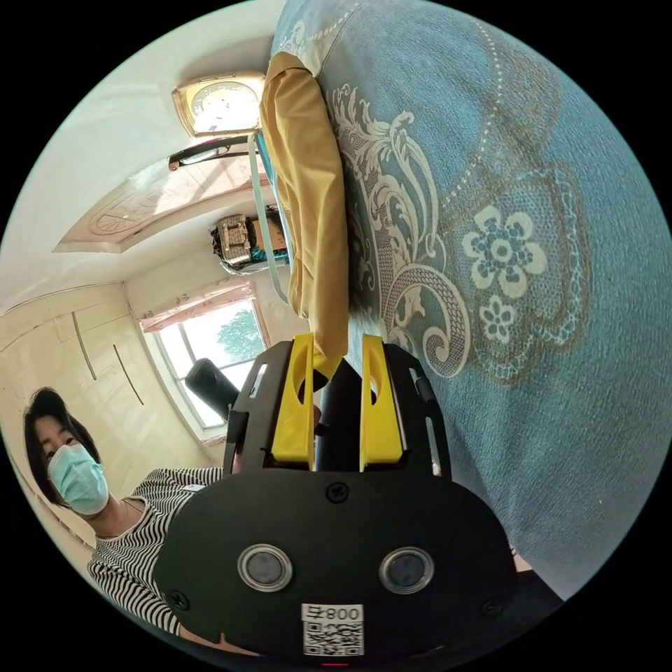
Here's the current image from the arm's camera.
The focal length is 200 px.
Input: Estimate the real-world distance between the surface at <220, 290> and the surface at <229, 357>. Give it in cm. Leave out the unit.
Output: 114
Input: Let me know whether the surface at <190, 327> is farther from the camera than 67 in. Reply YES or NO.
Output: YES
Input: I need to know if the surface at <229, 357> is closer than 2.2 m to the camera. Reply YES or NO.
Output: NO
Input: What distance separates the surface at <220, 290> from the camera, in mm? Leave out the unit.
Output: 2367
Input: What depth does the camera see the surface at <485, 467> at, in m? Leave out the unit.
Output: 0.09
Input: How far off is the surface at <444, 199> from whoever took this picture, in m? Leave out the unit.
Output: 0.08
